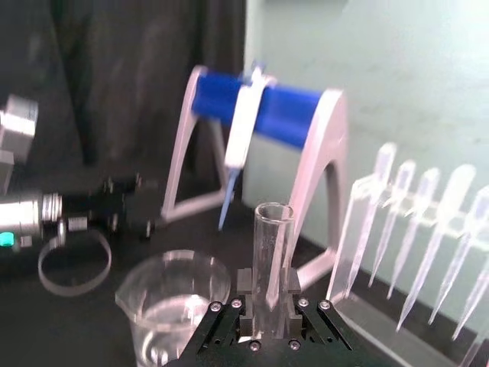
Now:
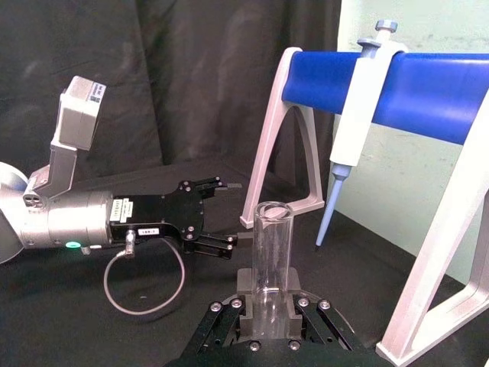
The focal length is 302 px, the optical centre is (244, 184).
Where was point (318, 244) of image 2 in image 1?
[219, 229]
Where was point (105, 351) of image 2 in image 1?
[41, 326]
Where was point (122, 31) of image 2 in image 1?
[37, 37]
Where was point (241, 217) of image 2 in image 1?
[162, 209]
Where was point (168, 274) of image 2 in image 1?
[95, 262]
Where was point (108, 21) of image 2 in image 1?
[21, 27]
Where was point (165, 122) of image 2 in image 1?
[85, 125]
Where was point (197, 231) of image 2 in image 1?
[120, 221]
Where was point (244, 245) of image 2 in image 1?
[160, 230]
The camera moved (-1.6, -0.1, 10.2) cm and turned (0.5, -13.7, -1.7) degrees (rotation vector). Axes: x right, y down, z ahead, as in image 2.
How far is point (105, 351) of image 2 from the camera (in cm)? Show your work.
Match in image 1: (41, 326)
Lens distortion: small
Corrected for the turn = (41, 326) rotated by (-0.5, 13.7, 1.7) degrees = (129, 308)
Disparity in y = 308 - 351 = -43 px
Pixels from centre = 308 - 184 = 124 px
Depth = (focal length · move down - pixels from centre · move ahead) / disparity = (302 · (-0.1) - 124 · 10.2) / (-43) = (-30.2 - 1264.8) / (-43) = -1295 / (-43) = 30.1 cm
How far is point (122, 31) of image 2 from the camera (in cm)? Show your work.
Match in image 1: (37, 37)
Lens distortion: small
Corrected for the turn = (37, 37) rotated by (-0.5, 13.7, 1.7) degrees = (134, 53)
Disparity in y = 53 - 31 = 22 px
Pixels from centre = 53 - 184 = -131 px
Depth = (focal length · move down - pixels from centre · move ahead) / disparity = (302 · (-0.1) - (-131) · 10.2) / 22 = (-30.2 - (-1336.2)) / 22 = 1306 / 22 = 59.4 cm
